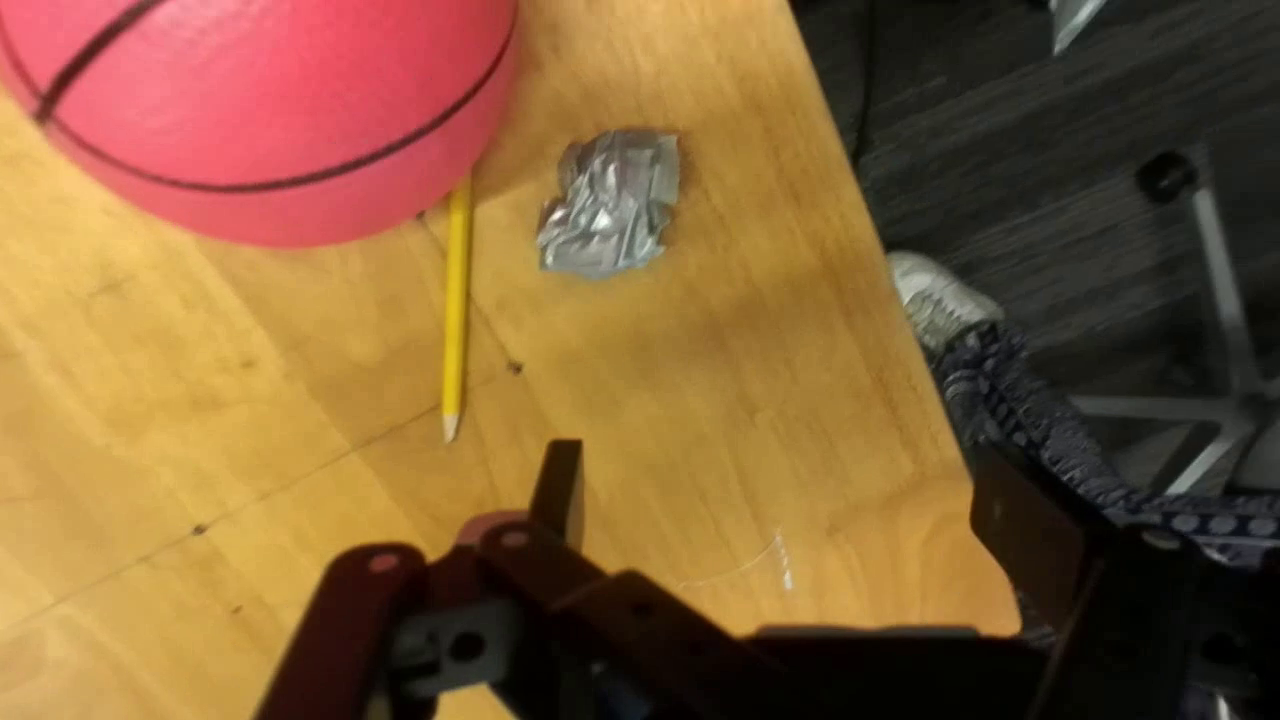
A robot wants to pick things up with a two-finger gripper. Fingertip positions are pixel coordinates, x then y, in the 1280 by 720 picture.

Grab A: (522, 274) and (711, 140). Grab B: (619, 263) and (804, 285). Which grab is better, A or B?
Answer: A

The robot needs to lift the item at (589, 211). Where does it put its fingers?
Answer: [[510, 191], [705, 211]]

